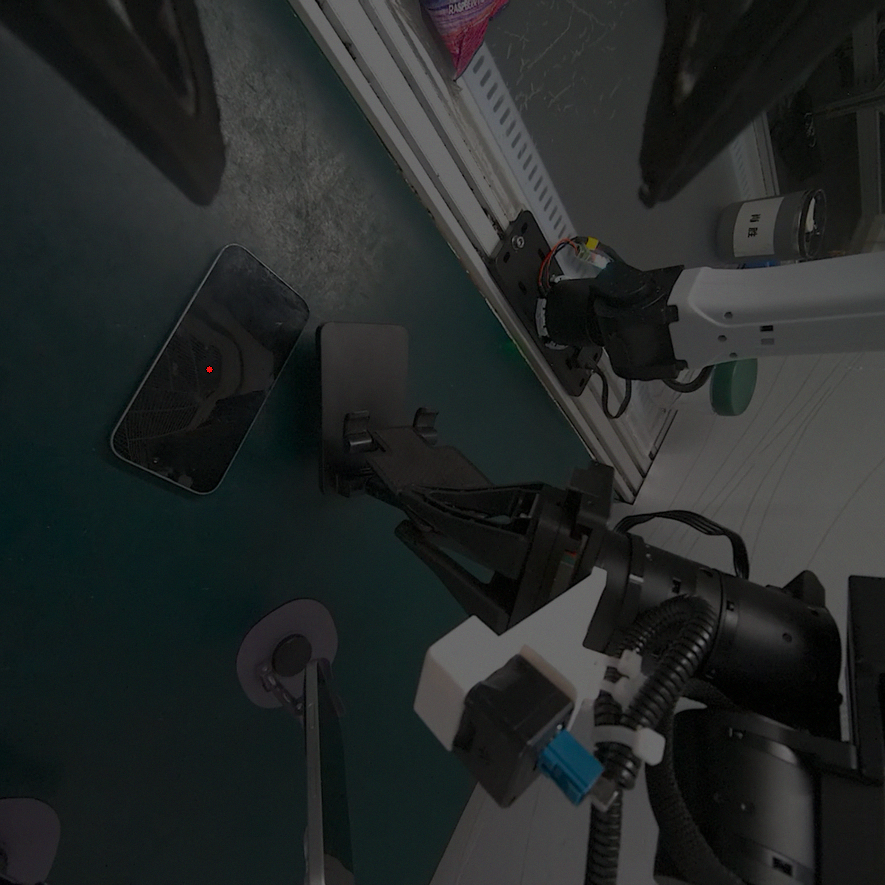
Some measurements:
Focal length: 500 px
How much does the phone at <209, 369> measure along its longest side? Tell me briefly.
It comes to about 148 mm.
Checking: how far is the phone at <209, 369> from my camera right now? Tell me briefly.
Depth: 323 mm.
